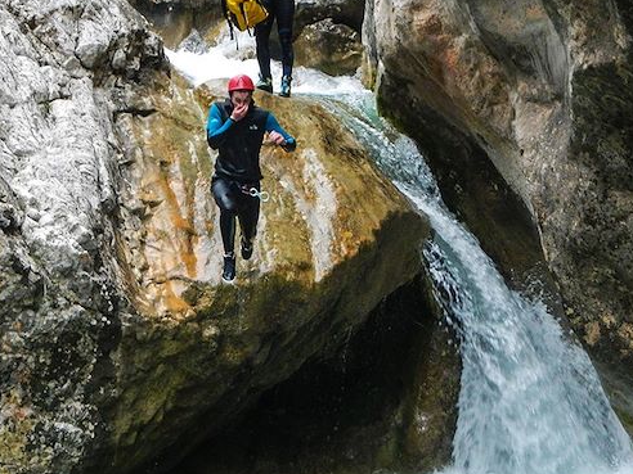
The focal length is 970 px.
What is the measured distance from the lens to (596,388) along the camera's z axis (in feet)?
39.4

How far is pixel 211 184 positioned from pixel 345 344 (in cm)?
326

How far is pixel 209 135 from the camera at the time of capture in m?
9.42

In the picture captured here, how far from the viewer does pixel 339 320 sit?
11.2m

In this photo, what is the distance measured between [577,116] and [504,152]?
2.84m

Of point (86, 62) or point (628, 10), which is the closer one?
point (628, 10)

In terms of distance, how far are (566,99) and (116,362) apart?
16.2 feet

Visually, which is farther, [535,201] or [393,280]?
[393,280]

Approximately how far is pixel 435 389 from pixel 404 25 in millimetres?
4561

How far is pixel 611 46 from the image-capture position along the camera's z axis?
7768mm

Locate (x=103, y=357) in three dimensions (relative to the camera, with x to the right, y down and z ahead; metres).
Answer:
(-2.05, 1.17, 9.21)

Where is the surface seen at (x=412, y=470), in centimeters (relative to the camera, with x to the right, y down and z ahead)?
(117, 288, 1207)

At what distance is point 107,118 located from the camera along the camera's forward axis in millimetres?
10816

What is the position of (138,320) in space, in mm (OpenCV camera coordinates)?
(-1724, 811, 9293)

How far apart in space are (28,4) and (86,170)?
285cm

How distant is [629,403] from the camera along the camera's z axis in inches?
403

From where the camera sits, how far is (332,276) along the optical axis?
10.3 m

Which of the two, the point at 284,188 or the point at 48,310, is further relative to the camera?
the point at 284,188

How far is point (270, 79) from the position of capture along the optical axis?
41.3ft

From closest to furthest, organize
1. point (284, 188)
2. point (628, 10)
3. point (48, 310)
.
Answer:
point (628, 10), point (48, 310), point (284, 188)

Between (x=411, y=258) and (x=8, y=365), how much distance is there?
5.07 metres

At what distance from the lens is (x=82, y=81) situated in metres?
11.0

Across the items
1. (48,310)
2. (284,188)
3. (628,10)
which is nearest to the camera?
(628,10)
